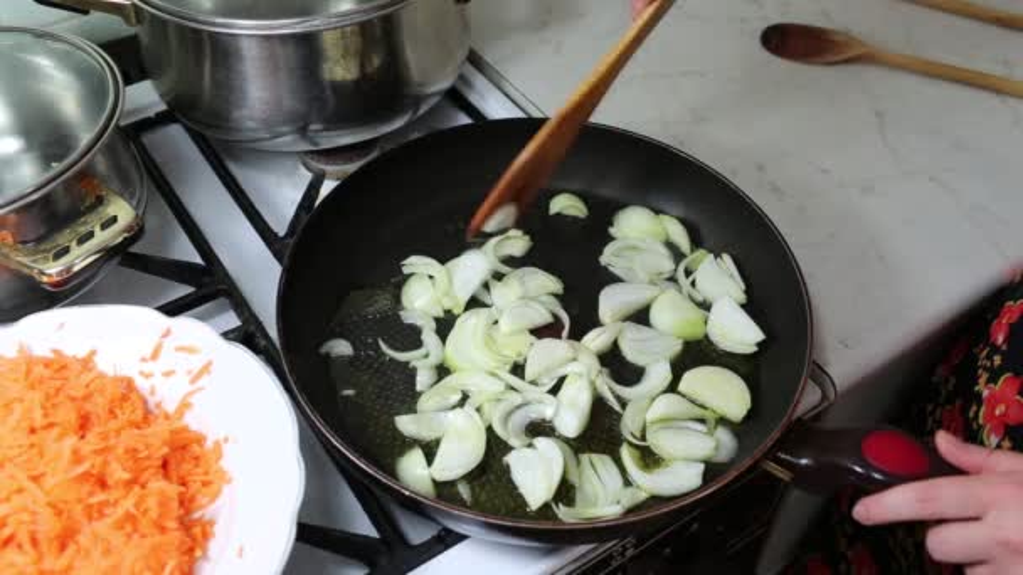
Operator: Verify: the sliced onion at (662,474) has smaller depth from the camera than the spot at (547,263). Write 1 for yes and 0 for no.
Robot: 1
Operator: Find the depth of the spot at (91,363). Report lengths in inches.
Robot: It's roughly 30.0 in from the lens.
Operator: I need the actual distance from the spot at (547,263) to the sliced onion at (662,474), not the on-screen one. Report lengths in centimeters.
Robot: Roughly 19.8 cm.
